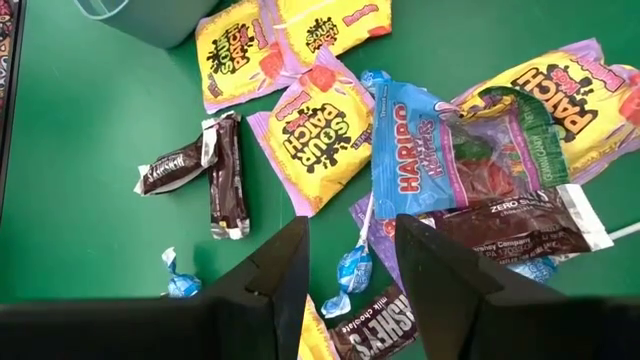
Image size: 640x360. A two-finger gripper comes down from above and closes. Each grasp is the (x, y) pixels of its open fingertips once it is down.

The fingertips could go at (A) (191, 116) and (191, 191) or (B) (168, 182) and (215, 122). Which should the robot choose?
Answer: A

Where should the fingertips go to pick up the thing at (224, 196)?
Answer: [[147, 204], [248, 176]]

